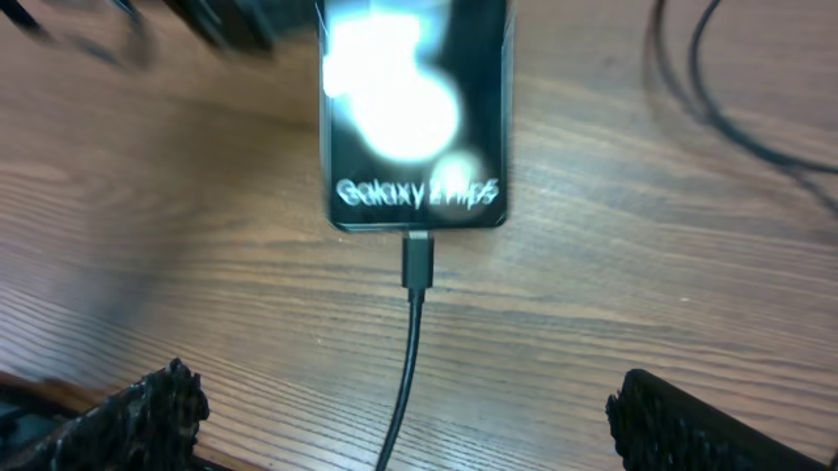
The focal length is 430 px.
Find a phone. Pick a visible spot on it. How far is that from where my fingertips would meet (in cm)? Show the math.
Where the fingertips would meet: at (414, 389), depth ≈ 9.5 cm
Phone: at (414, 52), depth ≈ 15.7 cm
Ahead = object depth - fingertip depth = 15.7 - 9.5 = 6.2 cm
Right of the fingertips ≈ 0.0 cm
Down from the fingertips ≈ -10.2 cm
Distance = √(ahead² + right² + down²) = √(6.2² + 0.0² + (-10.2)²) = 11.9 cm
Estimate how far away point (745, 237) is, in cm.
29.6
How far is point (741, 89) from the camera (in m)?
0.30
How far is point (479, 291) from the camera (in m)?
0.32
